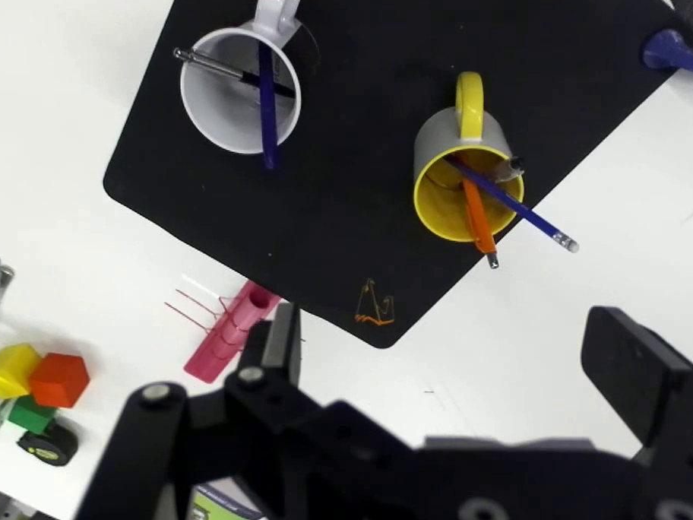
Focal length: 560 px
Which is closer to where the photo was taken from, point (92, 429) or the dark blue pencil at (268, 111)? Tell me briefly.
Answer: the dark blue pencil at (268, 111)
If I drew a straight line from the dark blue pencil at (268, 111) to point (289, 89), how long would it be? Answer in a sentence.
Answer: I get 2.3 in.
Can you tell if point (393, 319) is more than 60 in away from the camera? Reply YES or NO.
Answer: NO
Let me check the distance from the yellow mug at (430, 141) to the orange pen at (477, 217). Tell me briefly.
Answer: Looks like 2.7 in.
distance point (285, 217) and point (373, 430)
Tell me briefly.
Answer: Roughly 18.6 in.
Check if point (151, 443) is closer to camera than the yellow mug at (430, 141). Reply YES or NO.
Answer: YES
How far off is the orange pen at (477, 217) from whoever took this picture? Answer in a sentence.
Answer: That's 16.5 in.
